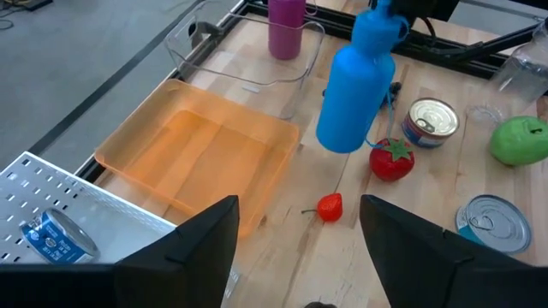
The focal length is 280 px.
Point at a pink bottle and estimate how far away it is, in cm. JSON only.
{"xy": [288, 22], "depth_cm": 53.3}
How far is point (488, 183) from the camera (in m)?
0.455
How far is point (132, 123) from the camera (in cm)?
45.2
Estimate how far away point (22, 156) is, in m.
0.325
